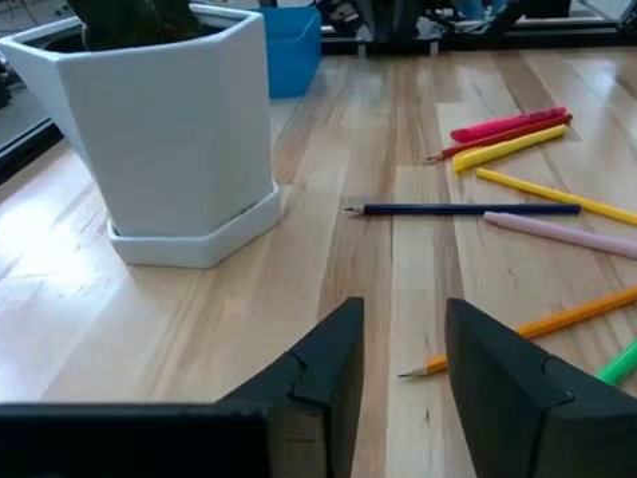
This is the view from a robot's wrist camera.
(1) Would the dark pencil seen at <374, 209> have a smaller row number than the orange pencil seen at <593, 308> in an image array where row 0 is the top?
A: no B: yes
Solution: B
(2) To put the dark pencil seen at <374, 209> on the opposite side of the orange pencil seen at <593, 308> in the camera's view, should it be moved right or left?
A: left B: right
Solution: B
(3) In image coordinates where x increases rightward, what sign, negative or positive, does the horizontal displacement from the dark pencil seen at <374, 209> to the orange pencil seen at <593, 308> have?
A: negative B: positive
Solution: B
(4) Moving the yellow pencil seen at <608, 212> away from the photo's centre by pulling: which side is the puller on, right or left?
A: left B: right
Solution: B
